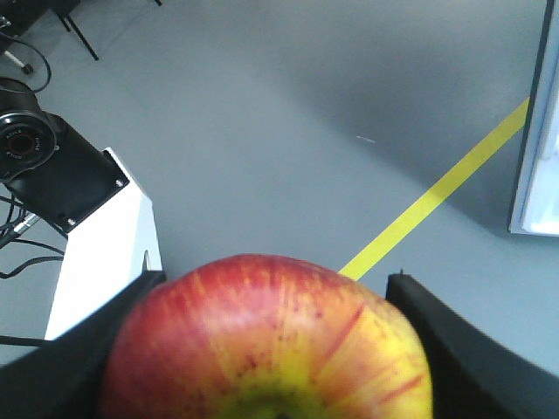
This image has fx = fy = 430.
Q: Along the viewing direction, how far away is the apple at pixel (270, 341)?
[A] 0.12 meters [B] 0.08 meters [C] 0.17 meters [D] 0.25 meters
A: B
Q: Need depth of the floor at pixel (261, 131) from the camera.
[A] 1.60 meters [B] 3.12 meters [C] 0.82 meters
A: A
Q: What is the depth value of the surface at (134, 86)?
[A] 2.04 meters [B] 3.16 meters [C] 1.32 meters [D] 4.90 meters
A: A
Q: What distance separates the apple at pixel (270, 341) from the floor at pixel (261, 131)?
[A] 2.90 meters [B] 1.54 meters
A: B
